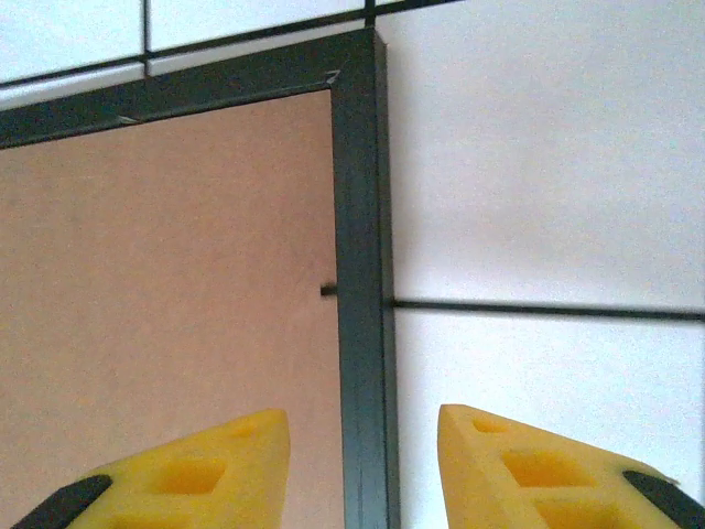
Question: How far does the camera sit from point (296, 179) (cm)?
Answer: ~15.8 cm

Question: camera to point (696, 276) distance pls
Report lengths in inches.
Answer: ~4.6 in

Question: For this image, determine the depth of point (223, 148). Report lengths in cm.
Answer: ~16.8 cm

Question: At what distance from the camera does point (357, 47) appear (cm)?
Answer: ~13.7 cm

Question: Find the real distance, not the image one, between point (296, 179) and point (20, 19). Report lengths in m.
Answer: ~0.171 m

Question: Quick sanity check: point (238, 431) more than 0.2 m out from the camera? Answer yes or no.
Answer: No

